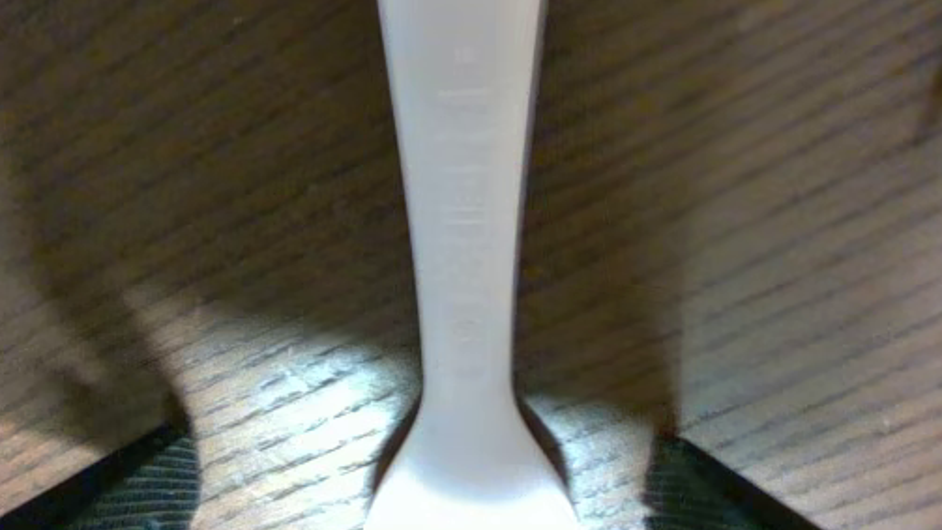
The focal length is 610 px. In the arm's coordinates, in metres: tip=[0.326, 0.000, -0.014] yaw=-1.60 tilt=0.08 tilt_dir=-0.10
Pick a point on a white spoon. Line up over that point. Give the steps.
White spoon: pixel (471, 527)
Where the gripper would land: (416, 482)
Offset right in the image ≈ 0.008 m
Offset up in the image ≈ -0.006 m
Image right, in the arm's axes = (cos(yaw), sin(yaw)) = (cos(-1.60), sin(-1.60)) = (-0.029, -1.000)
Image up, in the arm's axes = (-sin(yaw), cos(yaw)) = (1.000, -0.029)
Move = offset right * image right + offset up * image up = 0.008 * (-0.029, -1.000) + (-0.006) * (1.000, -0.029) = (-0.006, -0.008) m
Goal = tip + move = (0.326, 0.000) + (-0.006, -0.008) = (0.320, -0.008) m
Length of the move = sqrt((-0.006)^2 + (-0.008)^2) = 0.010 m
Lined up before moving (within 0.02 m)? 0.010 < 0.02, so yes
